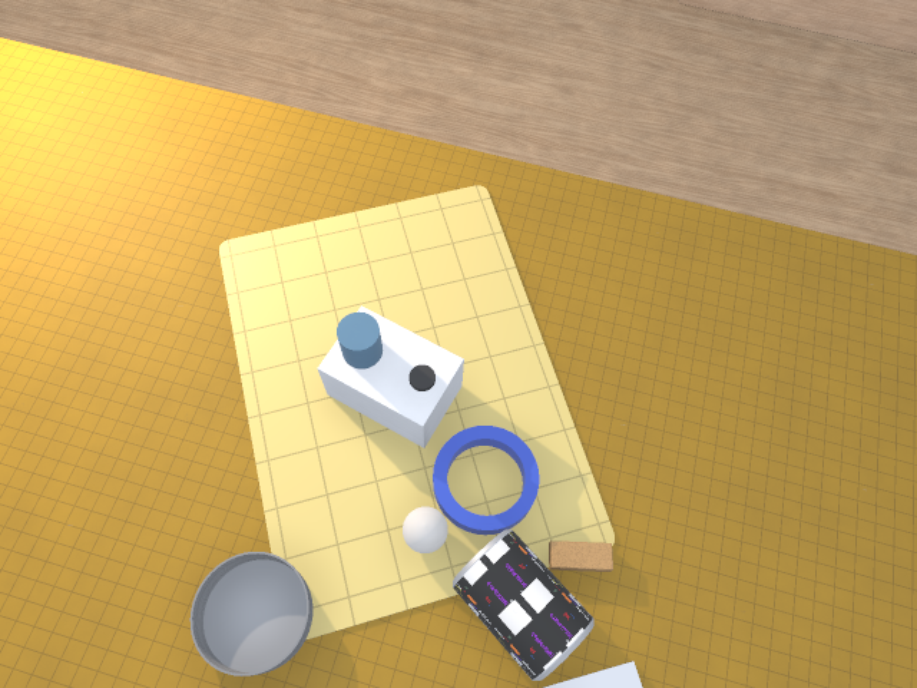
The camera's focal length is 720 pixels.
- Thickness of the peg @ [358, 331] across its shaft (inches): 1.6
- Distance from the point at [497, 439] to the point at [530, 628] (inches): 7.3
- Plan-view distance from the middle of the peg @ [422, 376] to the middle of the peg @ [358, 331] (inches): 2.6
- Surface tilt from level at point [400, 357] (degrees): 0
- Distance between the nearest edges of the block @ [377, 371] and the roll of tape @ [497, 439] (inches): 0.7
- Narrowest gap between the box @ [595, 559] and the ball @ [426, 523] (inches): 3.9
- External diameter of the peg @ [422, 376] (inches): 1.0
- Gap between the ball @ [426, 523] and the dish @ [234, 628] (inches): 3.8
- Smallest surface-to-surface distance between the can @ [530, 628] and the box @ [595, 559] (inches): 0.5
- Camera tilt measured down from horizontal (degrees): 65
